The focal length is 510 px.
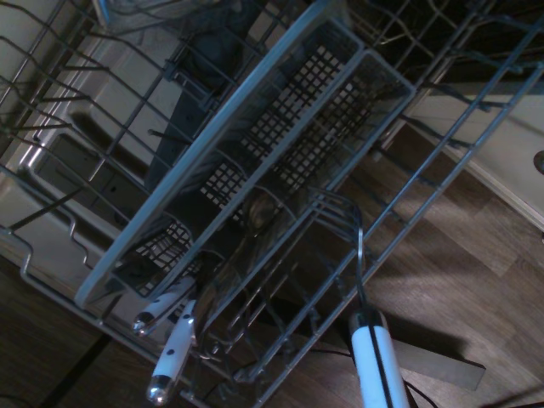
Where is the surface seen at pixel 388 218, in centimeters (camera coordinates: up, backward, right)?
(-2.8, -123.6, 26.4)

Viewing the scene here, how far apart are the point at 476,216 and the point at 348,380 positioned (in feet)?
1.69

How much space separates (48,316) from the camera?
1197 millimetres

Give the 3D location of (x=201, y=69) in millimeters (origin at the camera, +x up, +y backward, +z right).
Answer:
(129, -477, -73)

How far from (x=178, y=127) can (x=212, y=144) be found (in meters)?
0.25

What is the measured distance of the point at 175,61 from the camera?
46.6 cm

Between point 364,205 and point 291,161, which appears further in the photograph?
point 364,205

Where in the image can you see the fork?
[372, 362]

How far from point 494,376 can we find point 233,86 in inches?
47.05

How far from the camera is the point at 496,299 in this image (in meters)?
1.29

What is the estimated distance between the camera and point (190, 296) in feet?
1.27

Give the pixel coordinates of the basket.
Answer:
(255, 161)

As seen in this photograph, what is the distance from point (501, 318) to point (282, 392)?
23.01 inches

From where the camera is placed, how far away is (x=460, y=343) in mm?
1313

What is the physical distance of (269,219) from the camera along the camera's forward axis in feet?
1.42

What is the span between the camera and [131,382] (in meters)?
1.25

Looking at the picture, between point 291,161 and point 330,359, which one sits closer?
point 291,161

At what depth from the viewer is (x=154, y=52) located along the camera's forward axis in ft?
1.64
